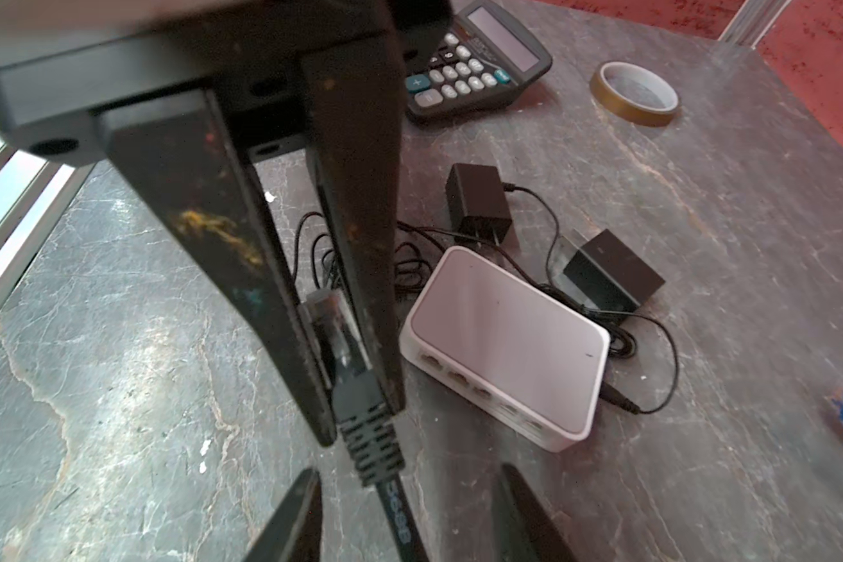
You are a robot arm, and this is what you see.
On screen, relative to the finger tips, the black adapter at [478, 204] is higher.
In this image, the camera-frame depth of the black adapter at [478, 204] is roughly 11.5 inches.
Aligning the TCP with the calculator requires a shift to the right.
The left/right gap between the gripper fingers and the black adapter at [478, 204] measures 2.2 inches to the right.
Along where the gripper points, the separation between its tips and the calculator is 14.9 inches.
